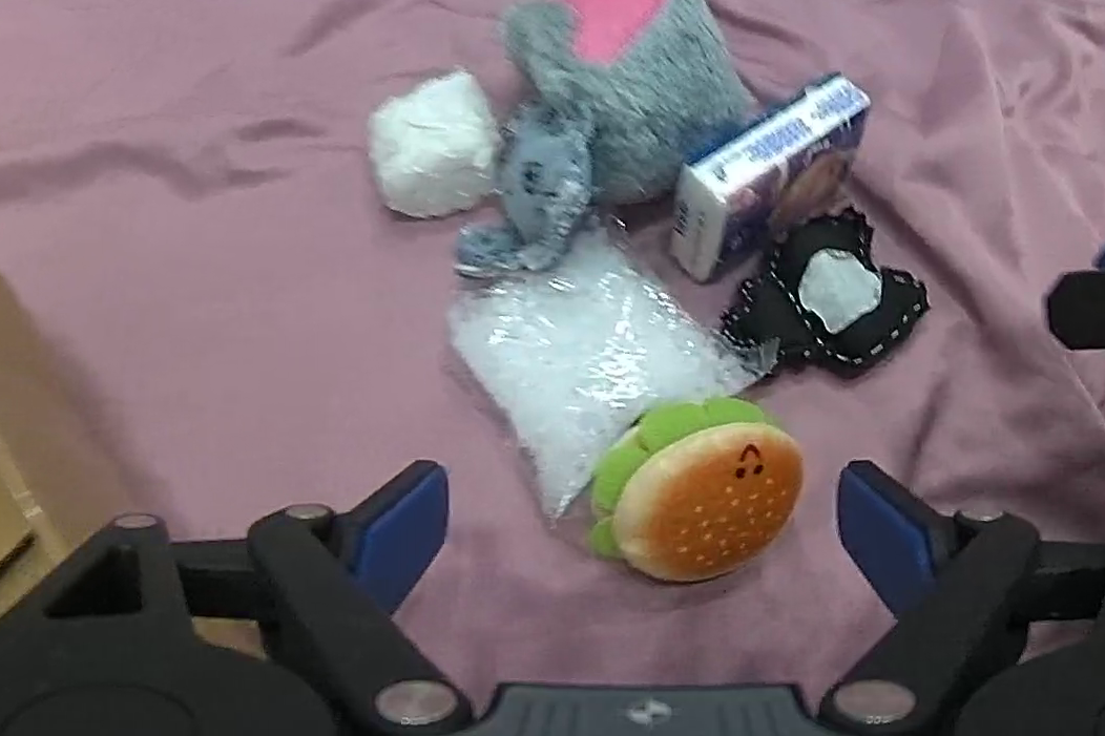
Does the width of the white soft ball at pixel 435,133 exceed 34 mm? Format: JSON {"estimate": true}
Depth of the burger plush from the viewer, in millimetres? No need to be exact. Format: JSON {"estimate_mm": 190}
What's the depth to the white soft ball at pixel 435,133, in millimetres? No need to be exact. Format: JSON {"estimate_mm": 249}
